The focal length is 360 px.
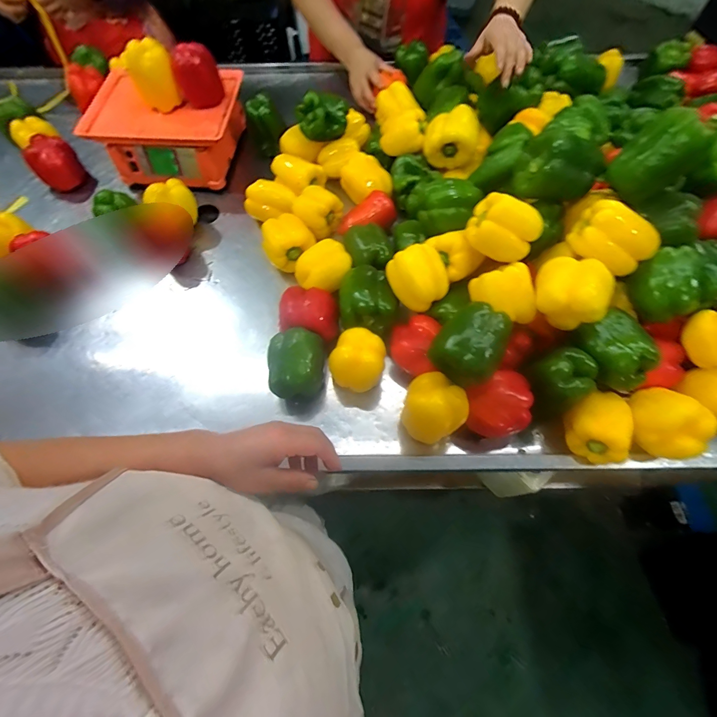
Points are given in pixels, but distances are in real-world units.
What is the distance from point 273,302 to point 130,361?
277mm

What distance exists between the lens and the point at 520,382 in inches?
20.40

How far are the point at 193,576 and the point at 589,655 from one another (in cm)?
131.6

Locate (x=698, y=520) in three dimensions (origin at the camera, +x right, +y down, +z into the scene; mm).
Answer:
(933, 446, 983)

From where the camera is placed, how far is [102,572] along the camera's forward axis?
0.192 m

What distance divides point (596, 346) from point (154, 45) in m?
0.934

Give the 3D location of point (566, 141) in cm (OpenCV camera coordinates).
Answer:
(28.6, -29.8, 49.2)

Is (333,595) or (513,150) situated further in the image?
(513,150)

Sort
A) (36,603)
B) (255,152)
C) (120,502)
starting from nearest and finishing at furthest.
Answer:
(36,603) < (120,502) < (255,152)

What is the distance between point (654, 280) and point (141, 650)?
665 mm

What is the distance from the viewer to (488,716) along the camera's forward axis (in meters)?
1.002

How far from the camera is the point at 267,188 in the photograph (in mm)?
718

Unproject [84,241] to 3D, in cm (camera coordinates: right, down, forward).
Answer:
(-54.7, -23.3, 71.4)

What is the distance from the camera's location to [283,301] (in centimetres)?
57.8

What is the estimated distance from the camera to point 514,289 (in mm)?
509

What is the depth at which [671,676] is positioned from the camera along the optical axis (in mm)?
1018

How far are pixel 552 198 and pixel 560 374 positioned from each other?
270mm

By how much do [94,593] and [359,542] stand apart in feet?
3.685

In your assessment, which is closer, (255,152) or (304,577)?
(304,577)

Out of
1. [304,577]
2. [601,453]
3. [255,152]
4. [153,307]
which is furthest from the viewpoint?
[255,152]

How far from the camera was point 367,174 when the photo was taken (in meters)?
0.764

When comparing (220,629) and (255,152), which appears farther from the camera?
(255,152)

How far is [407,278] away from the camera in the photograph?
554 millimetres
